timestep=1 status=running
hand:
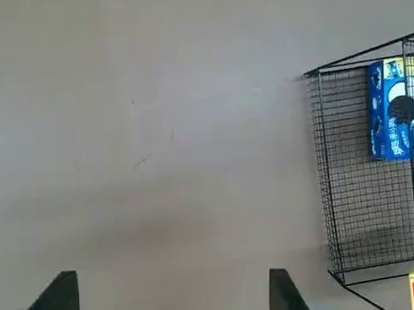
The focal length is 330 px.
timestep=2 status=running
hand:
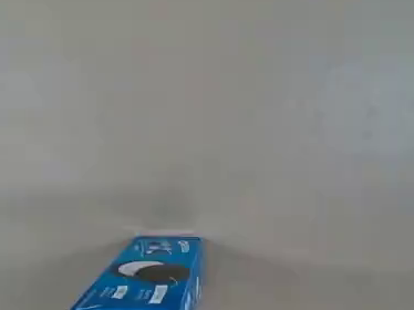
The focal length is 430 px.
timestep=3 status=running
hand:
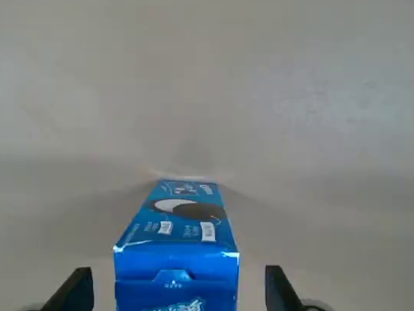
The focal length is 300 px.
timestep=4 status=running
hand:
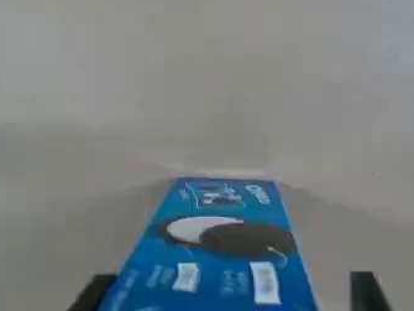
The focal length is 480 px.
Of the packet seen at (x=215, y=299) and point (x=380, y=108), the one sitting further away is point (x=380, y=108).
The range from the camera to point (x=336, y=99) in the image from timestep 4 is 11.1 inches.
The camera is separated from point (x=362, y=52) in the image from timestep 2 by 15.1 inches.
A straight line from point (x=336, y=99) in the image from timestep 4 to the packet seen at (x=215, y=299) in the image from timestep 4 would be 6.9 inches long.
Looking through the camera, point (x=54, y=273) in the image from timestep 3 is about 12.3 inches away.
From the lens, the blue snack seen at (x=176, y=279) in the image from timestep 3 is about 5.5 inches away.
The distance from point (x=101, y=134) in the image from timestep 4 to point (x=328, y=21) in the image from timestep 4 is 6.0 inches.
